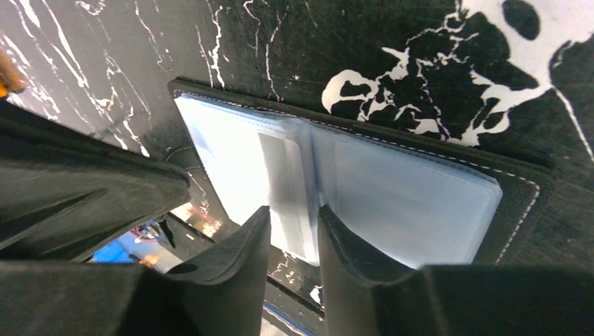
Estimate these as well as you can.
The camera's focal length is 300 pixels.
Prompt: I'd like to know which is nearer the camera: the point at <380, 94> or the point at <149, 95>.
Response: point at <380, 94>

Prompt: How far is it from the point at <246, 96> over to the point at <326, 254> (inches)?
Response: 2.8

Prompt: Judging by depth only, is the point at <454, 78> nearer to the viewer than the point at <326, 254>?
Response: yes

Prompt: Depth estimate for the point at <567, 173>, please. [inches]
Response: 3.1

